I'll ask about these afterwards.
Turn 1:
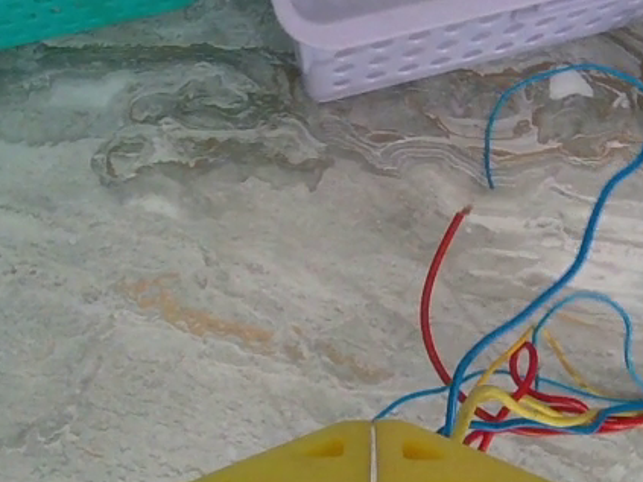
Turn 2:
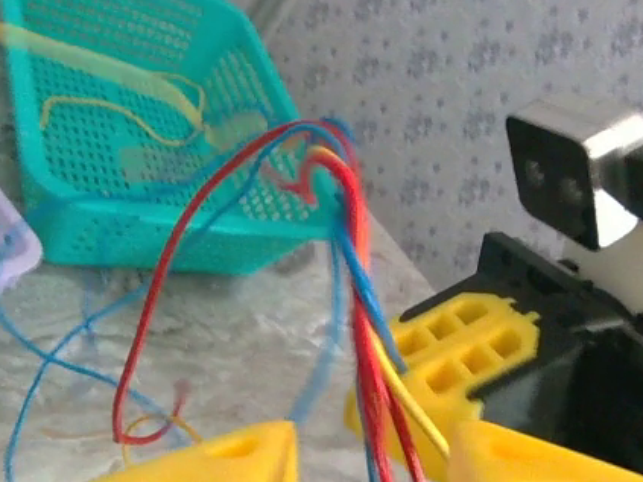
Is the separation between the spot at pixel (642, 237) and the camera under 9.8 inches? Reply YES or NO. YES.
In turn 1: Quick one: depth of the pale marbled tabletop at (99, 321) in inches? Roughly 10.3 inches.
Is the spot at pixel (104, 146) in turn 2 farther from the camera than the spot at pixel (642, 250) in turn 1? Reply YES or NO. YES.
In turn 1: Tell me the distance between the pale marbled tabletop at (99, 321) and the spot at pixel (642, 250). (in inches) Roughly 9.6 inches.
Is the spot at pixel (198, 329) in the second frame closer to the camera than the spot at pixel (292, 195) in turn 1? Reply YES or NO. NO.
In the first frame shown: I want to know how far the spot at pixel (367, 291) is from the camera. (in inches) Roughly 10.4 inches.
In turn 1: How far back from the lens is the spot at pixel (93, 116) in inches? Roughly 11.0 inches.
